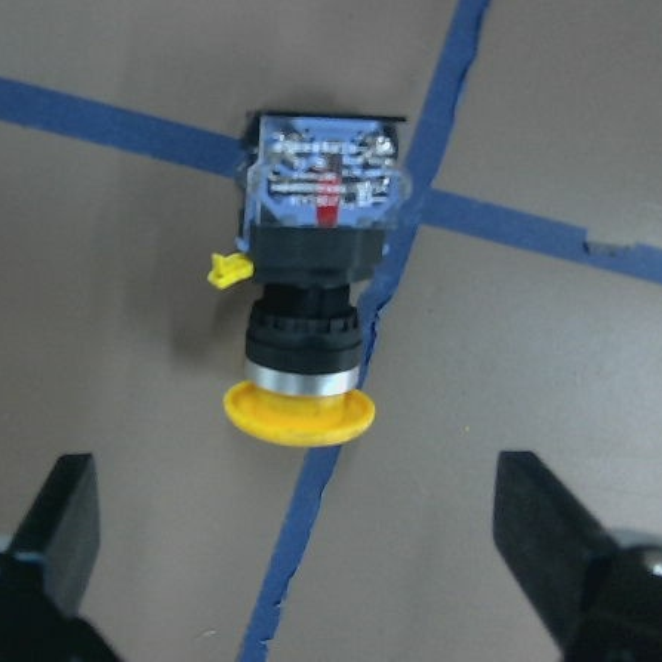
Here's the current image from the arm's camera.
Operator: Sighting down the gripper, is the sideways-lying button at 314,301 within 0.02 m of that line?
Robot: No.
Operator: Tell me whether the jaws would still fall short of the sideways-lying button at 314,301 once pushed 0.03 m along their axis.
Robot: No.
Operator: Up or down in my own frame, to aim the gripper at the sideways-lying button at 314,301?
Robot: Up.
